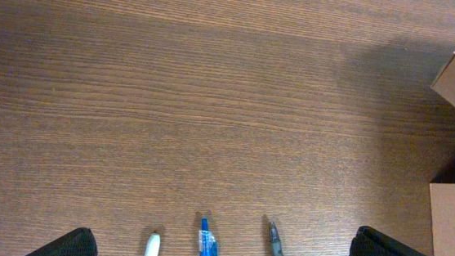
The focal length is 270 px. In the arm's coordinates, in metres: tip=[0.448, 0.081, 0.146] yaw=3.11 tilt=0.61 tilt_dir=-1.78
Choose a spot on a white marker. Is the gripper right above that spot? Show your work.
White marker: at (153, 242)
Where the gripper would land: (205, 207)
Gap right in the image ≈ -0.045 m
Gap up in the image ≈ -0.029 m
Image right, in the arm's axes = (cos(yaw), sin(yaw)) = (cos(3.11), sin(3.11)) = (-1.000, 0.032)
Image up, in the arm's axes = (-sin(yaw), cos(yaw)) = (-0.032, -1.000)
Move = gap right × image right + gap up × image up = -0.045 × (-1.000, 0.032) + (-0.029) × (-0.032, -1.000) = (0.046, 0.028) m
Target = tip + move = (0.448, 0.081) + (0.046, 0.028) = (0.494, 0.109) m
Length of the move = √(0.046² + 0.028²) = 0.054 m
Lined up (within 0.02 m)? 0.054 ≥ 0.02, so no
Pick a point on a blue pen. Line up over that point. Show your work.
Blue pen: at (206, 237)
Where the gripper would land: (205, 207)
Gap right in the image ≈ 0.001 m
Gap up in the image ≈ -0.026 m
Image right, in the arm's axes = (cos(yaw), sin(yaw)) = (cos(3.11), sin(3.11)) = (-1.000, 0.032)
Image up, in the arm's axes = (-sin(yaw), cos(yaw)) = (-0.032, -1.000)
Move = gap right × image right + gap up × image up = 0.001 × (-1.000, 0.032) + (-0.026) × (-0.032, -1.000) = (0.000, 0.026) m
Target = tip + move = (0.448, 0.081) + (0.000, 0.026) = (0.448, 0.107) m
Length of the move = √(0.000² + 0.026²) = 0.026 m
Already lined up (within 0.02 m)? 0.026 ≥ 0.02, so no
